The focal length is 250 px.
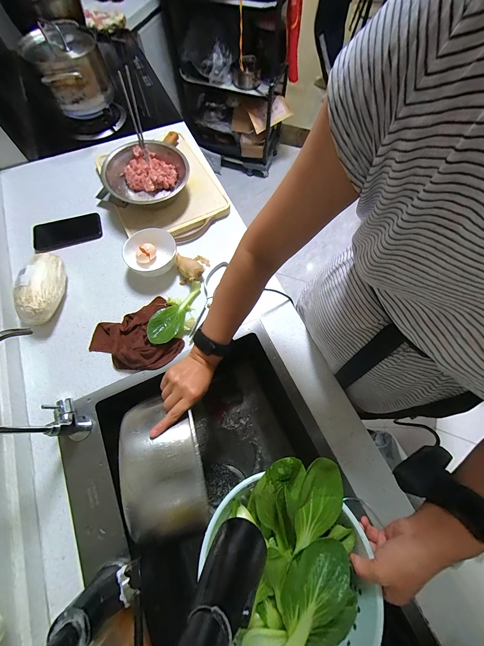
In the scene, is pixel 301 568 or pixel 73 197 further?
pixel 73 197

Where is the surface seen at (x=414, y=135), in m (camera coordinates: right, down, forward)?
(0.128, -0.140, 0.184)

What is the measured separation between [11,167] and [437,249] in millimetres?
1156

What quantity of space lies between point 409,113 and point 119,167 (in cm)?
70.1

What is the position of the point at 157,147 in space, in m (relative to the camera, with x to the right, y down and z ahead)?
(-0.231, -0.477, 0.671)

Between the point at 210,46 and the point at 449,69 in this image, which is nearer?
the point at 449,69

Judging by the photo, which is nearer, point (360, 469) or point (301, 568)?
point (301, 568)

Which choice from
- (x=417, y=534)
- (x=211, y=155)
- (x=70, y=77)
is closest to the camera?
(x=417, y=534)

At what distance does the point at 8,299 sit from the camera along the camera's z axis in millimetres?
564

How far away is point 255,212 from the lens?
72.49 inches

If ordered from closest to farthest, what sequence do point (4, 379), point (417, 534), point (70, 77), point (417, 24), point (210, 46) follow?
point (417, 24), point (417, 534), point (4, 379), point (70, 77), point (210, 46)

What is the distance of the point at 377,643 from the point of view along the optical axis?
0.26m

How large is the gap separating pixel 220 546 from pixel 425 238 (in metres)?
0.33

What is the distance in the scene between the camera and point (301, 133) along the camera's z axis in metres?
2.28

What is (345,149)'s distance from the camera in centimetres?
22.0

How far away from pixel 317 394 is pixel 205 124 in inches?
79.67

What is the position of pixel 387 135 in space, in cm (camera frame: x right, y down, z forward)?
(11.5, -14.7, 19.4)

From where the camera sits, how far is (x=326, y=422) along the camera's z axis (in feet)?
1.55

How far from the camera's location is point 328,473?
1.077 feet

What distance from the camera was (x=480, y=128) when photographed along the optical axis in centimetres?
15.8

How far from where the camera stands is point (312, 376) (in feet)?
1.66

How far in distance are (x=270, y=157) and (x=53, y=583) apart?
2.33 meters

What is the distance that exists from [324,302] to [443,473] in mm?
283
